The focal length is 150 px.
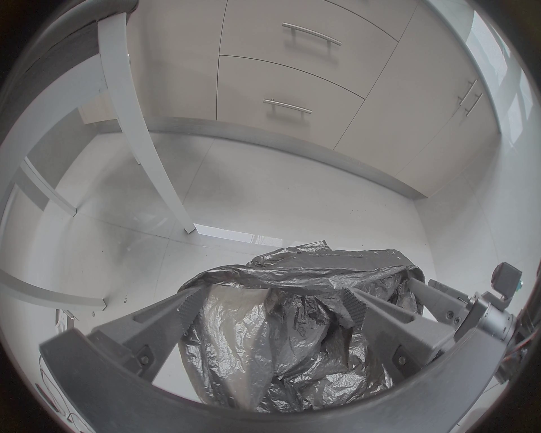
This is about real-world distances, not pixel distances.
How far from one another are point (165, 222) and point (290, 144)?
1.770 feet

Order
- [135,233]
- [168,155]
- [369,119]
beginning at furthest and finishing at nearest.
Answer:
[168,155] → [369,119] → [135,233]

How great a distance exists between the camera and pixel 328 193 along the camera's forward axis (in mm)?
552

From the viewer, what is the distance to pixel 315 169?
60.4 cm

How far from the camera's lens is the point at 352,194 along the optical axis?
23.31 inches

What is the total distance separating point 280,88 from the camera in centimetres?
34.4

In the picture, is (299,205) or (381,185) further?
(381,185)

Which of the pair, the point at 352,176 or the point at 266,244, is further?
the point at 352,176

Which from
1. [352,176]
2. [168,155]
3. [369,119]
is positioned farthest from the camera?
[352,176]

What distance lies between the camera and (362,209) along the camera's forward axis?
56.3 cm

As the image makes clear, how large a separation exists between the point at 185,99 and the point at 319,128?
473 millimetres

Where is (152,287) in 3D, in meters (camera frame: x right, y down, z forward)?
(-0.283, 0.169, 0.272)

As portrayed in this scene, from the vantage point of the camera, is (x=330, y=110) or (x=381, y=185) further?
(x=381, y=185)

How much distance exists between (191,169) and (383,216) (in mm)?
840

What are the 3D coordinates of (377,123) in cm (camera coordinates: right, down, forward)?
(37.9, -32.7, 38.3)

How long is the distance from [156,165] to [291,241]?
1.203 ft

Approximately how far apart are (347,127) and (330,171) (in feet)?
0.749

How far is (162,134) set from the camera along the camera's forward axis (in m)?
0.509

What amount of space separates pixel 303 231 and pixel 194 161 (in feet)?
1.487

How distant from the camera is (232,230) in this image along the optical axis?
1.293 feet

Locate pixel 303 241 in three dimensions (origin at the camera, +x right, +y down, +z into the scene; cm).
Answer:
(10.1, 7.4, 43.3)

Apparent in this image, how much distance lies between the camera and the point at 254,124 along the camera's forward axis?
0.458 metres

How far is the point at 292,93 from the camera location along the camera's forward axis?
1.162 ft
